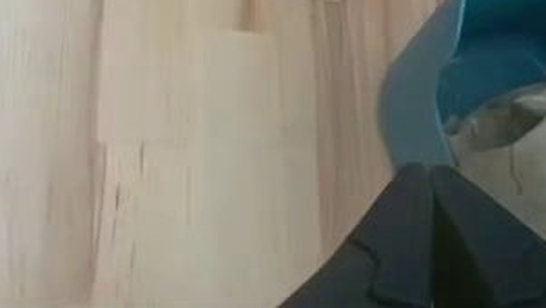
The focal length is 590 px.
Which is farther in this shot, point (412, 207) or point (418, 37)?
point (418, 37)

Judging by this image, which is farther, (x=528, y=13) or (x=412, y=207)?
(x=528, y=13)

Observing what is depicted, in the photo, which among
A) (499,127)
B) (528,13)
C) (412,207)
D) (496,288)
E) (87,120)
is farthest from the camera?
(528,13)

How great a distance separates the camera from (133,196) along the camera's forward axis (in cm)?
29.9

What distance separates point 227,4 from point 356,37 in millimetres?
80

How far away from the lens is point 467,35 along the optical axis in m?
0.359

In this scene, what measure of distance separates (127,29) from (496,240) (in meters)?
0.274

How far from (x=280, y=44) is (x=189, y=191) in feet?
0.319

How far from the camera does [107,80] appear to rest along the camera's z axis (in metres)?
0.307

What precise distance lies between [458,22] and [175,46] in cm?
15.3

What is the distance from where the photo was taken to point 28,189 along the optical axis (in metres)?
0.287

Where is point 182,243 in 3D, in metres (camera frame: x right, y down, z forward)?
(-0.042, 0.042, 0.301)

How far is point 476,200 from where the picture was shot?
87 mm

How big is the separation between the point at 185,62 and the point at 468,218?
25.8cm

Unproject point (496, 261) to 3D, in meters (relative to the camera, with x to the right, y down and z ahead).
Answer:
(0.026, 0.013, 0.067)

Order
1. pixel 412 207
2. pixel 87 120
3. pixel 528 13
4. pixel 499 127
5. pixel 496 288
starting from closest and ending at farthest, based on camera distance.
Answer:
1. pixel 496 288
2. pixel 412 207
3. pixel 499 127
4. pixel 87 120
5. pixel 528 13

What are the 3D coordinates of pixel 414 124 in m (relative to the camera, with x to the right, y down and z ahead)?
(0.073, -0.015, 0.297)

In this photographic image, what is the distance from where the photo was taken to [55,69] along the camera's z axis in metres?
0.301

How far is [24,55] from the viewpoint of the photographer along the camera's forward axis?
11.76 inches

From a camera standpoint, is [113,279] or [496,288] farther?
[113,279]

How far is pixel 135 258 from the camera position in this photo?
0.964 ft

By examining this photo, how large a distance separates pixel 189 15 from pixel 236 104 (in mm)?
55

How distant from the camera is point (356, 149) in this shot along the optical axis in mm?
338
